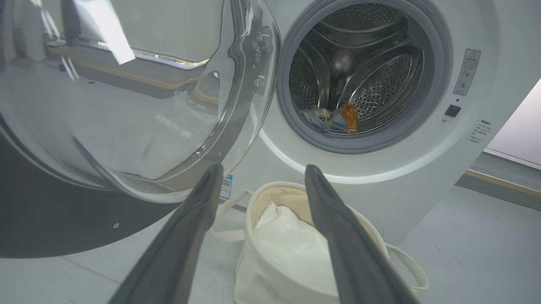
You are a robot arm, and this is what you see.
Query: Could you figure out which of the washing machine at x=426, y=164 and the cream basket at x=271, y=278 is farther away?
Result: The washing machine.
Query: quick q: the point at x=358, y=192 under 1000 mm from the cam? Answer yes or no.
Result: Yes.
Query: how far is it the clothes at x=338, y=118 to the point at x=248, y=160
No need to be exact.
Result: About 279 mm.
